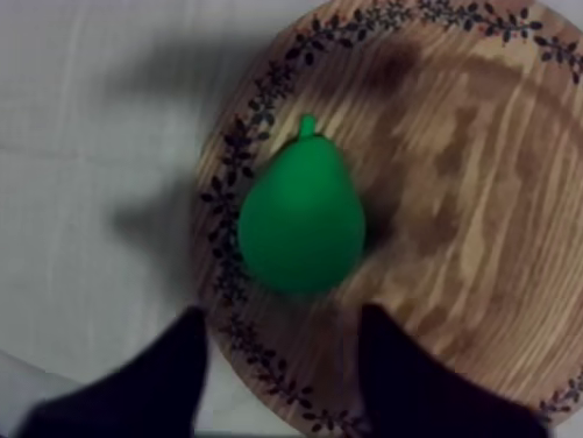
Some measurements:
[INFO] the pear at (x=304, y=221) or the point at (x=218, y=303) in front: the pear at (x=304, y=221)
[INFO] the point at (x=48, y=284) vs the point at (x=368, y=90) depth delta: 4.4 cm
[INFO] estimated depth of the point at (x=517, y=184): 24.2 cm
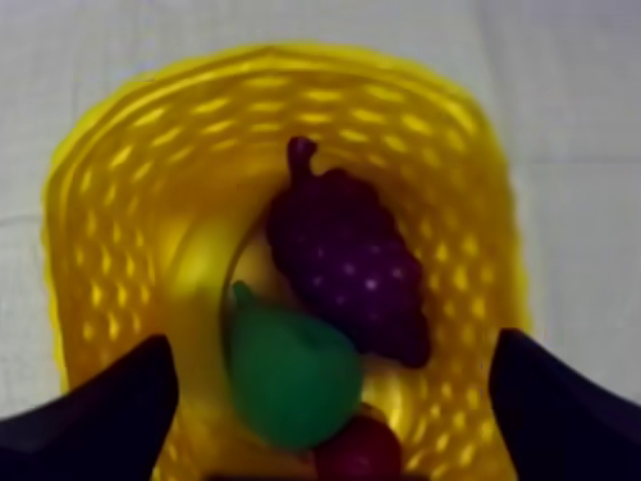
[INFO] the yellow basket at (x=102, y=230) or the point at (x=619, y=274) in front: the yellow basket at (x=102, y=230)
[INFO] the point at (x=459, y=42) vs the green pear at (x=292, y=375) depth delta: 10.4 cm
[INFO] estimated depth of the point at (x=22, y=60): 27.7 cm
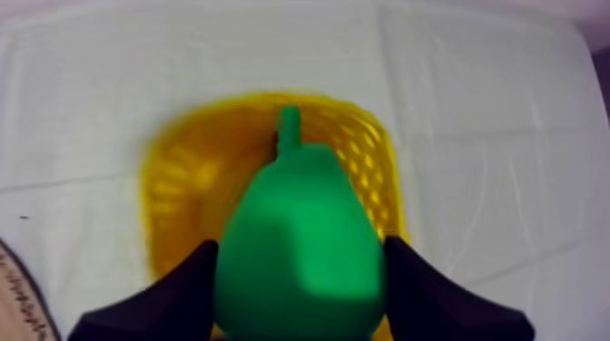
[INFO] the point at (x=398, y=101) or the yellow basket at (x=172, y=186) in front: the yellow basket at (x=172, y=186)
[INFO] the point at (x=37, y=178) vs the point at (x=208, y=113) depth delta: 5.3 cm
[INFO] estimated depth of the point at (x=252, y=165): 30.8 cm
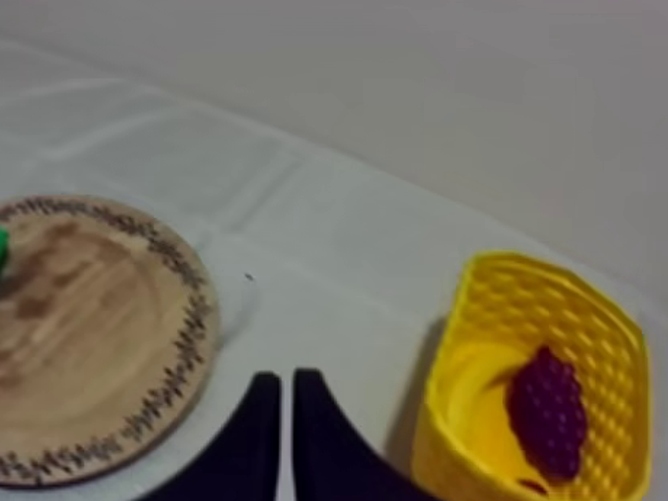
[INFO] the grapes at (x=545, y=408) or the point at (x=474, y=482) in front: the point at (x=474, y=482)
[INFO] the point at (x=474, y=37) vs the board at (x=82, y=334) depth delta: 14.1 cm
[INFO] estimated depth of the point at (x=206, y=356): 43.1 cm
